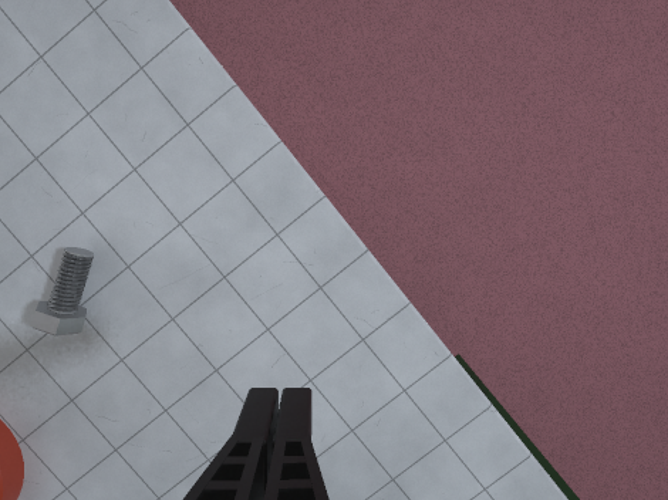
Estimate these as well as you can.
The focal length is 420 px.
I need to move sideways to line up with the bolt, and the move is 13.4 cm to the left.
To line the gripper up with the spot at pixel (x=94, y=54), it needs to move 12.0 cm to the left.
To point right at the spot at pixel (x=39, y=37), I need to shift 15.3 cm to the left and 15.6 cm up.
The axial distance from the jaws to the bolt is 12.9 cm.
